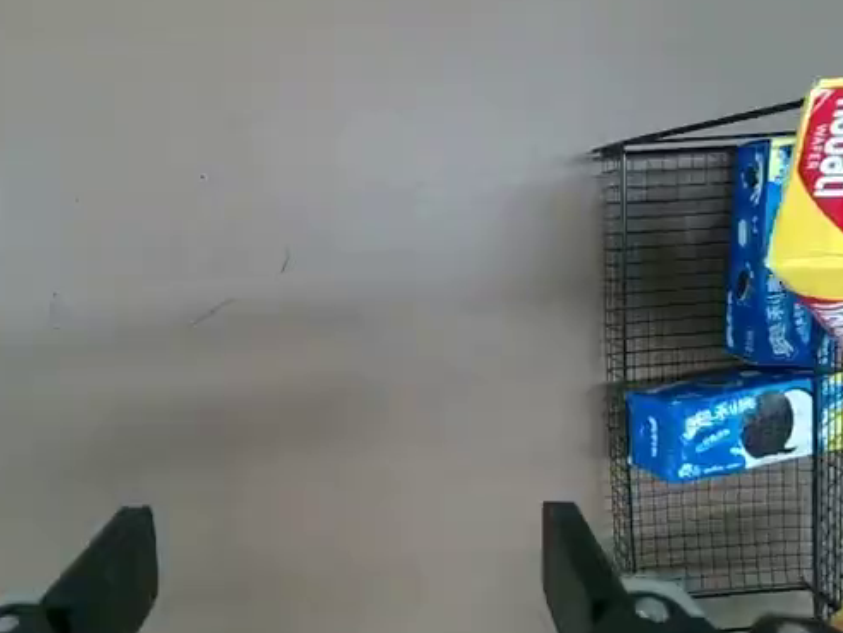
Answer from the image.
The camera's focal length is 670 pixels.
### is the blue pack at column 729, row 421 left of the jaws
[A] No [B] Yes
A

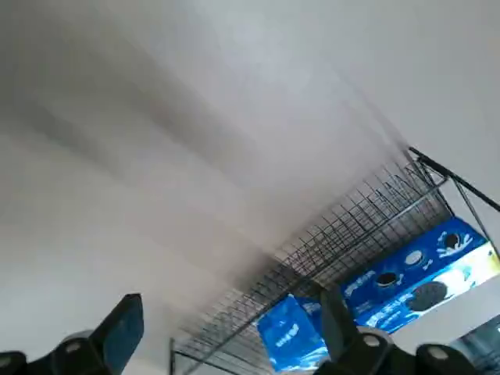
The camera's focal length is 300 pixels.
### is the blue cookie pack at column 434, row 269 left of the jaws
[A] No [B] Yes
A

